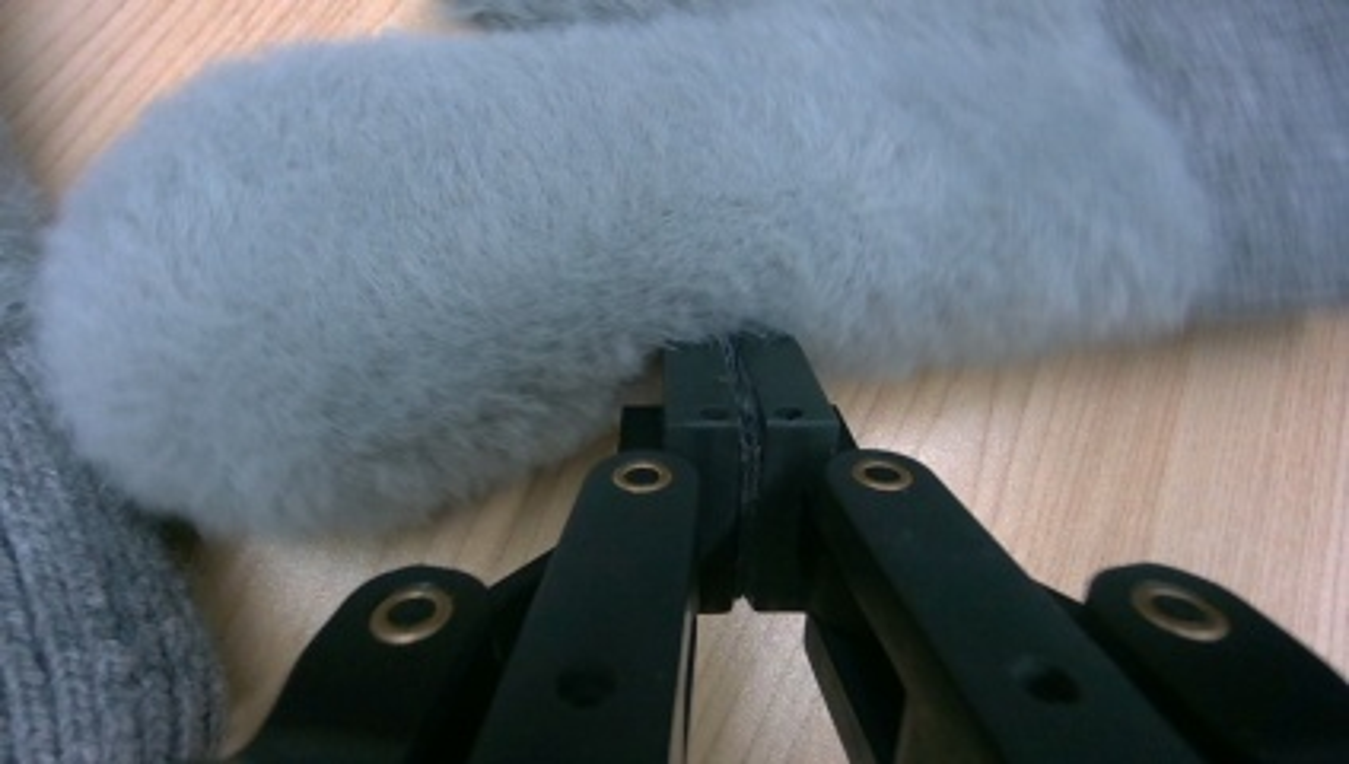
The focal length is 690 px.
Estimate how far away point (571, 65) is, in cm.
11.7
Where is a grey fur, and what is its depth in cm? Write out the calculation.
Location: (396, 240)
Endpoints: (46, 360), (1136, 88)
Size in pixels = √((1136 − 46)² + (360 − 88)²) = 1123 px
True size ≈ 17.3 cm
Distance from the camera = focal length × true size ÷ size in pixels = 690 × 17.3 ÷ 1123 = 10.6 cm
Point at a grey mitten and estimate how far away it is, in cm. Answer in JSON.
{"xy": [109, 673], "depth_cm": 7.6}
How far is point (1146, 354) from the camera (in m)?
0.13
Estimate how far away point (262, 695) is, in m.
0.10
